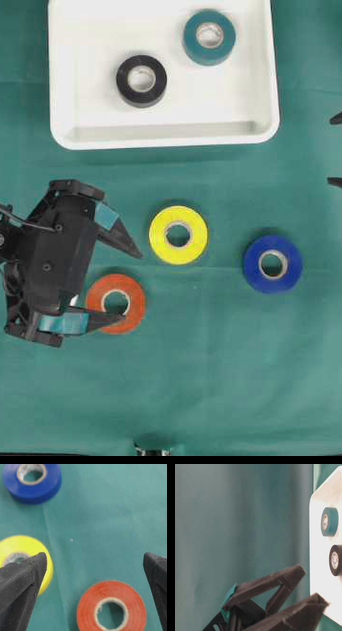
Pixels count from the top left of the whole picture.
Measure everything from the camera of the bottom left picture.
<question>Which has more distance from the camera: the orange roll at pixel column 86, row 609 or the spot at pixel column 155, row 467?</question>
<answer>the spot at pixel column 155, row 467</answer>
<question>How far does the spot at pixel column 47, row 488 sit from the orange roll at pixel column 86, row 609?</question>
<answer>about 161mm</answer>
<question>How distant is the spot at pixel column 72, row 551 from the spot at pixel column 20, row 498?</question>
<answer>about 97mm</answer>
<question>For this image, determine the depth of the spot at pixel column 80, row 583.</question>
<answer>about 321mm</answer>
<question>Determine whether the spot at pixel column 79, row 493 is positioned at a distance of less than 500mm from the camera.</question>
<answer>yes</answer>
